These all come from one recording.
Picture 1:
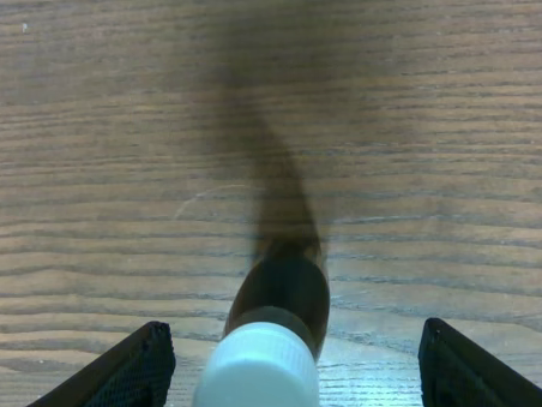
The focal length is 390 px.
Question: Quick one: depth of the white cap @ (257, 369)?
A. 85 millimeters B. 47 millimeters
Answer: A

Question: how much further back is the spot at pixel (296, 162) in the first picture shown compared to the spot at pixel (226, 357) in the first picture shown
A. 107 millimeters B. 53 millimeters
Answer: A

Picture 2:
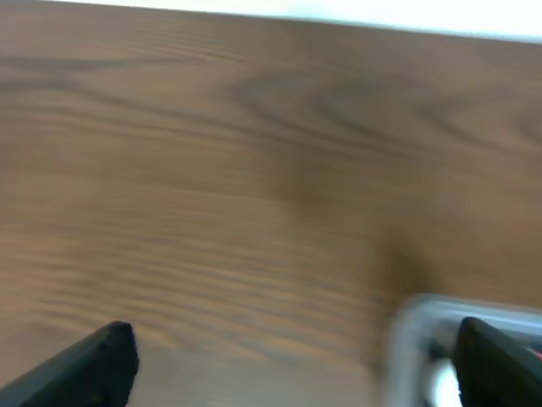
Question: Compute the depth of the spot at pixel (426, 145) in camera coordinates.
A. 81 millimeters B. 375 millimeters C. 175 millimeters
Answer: B

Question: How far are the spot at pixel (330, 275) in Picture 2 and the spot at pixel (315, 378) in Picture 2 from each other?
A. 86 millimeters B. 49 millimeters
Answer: A

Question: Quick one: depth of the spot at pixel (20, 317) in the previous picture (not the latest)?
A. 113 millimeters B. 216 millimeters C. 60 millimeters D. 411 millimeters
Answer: B

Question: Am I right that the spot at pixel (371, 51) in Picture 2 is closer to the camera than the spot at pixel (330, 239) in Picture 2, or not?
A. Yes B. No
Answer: B

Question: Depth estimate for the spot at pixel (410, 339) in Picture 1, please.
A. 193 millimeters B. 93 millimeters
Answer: A

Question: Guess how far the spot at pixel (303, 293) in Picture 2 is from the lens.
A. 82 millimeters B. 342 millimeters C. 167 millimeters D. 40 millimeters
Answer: B

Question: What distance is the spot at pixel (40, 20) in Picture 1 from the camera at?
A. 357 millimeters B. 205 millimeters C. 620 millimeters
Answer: B

